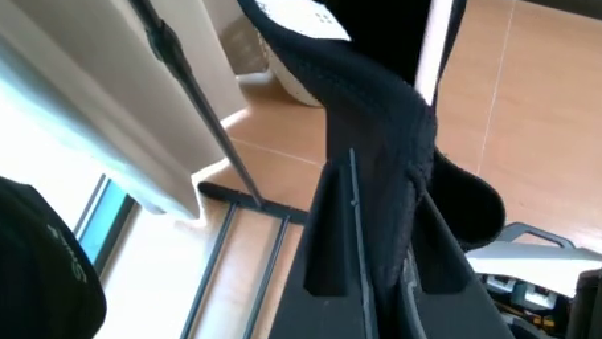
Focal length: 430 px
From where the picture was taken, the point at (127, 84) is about 80 cm away.
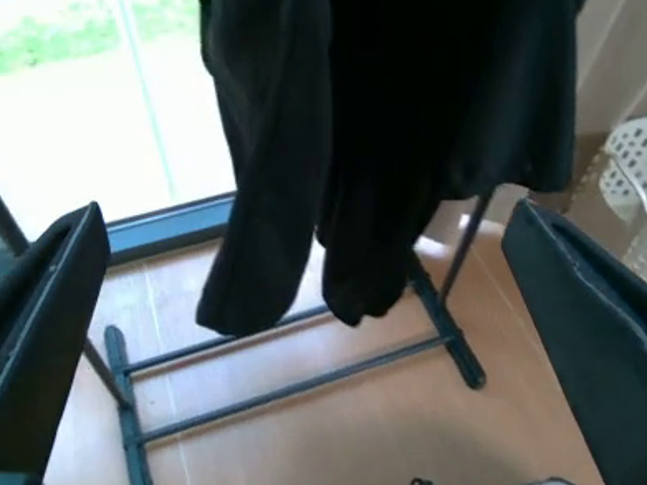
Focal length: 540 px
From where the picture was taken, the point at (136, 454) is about 109 cm away.
